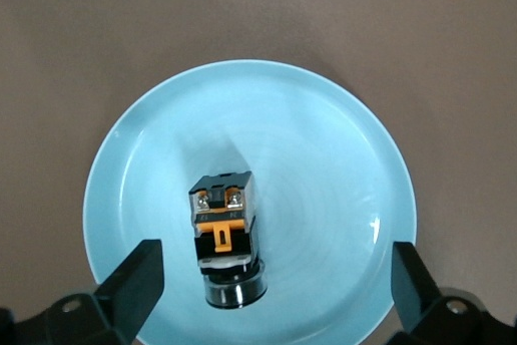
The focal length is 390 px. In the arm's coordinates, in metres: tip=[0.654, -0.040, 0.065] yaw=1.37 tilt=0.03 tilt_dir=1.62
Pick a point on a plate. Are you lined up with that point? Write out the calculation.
Plate: pixel (318, 160)
Going straight down, the gripper lands at: (281, 211)
Gap right in the image ≈ 0.022 m
Gap up in the image ≈ 0.031 m
Image right, in the arm's axes = (cos(yaw), sin(yaw)) = (cos(1.37), sin(1.37)) = (0.199, 0.980)
Image up, in the arm's axes = (-sin(yaw), cos(yaw)) = (-0.980, 0.199)
Move = gap right × image right + gap up × image up = 0.022 × (0.199, 0.980) + 0.031 × (-0.980, 0.199) = (-0.026, 0.028) m
New position = tip + move = (0.654, -0.040) + (-0.026, 0.028) = (0.628, -0.012) m
Distance to move = √((-0.026)² + 0.028²) = 0.038 m
Lined up (within 0.02 m)? 0.038 ≥ 0.02, so no
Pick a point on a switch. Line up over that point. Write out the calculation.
Switch: pixel (224, 223)
Going straight down, the gripper lands at: (281, 211)
Gap right in the image ≈ -0.028 m
Gap up in the image ≈ 0.006 m, ignoring height (the point only appears below the landing spot because of the viewpoint)
Image right, in the arm's axes = (cos(yaw), sin(yaw)) = (cos(1.37), sin(1.37)) = (0.199, 0.980)
Image up, in the arm's axes = (-sin(yaw), cos(yaw)) = (-0.980, 0.199)
Move = gap right × image right + gap up × image up = -0.028 × (0.199, 0.980) + 0.006 × (-0.980, 0.199) = (-0.011, -0.026) m
New position = tip + move = (0.654, -0.040) + (-0.011, -0.026) = (0.643, -0.066) m
Distance to move = √((-0.011)² + (-0.026)²) = 0.028 m
Lined up before moving (within 0.02 m)? 0.028 ≥ 0.02, so no
